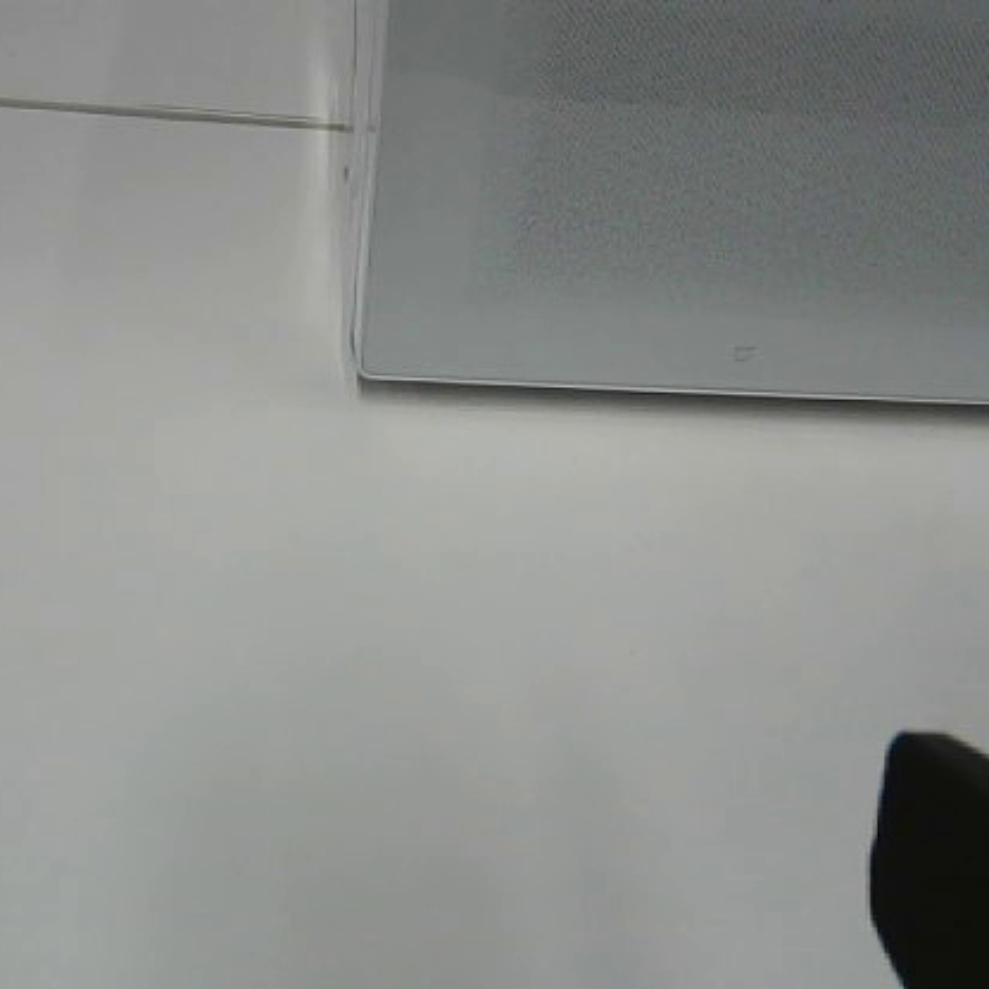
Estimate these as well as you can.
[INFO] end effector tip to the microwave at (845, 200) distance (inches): 15.3
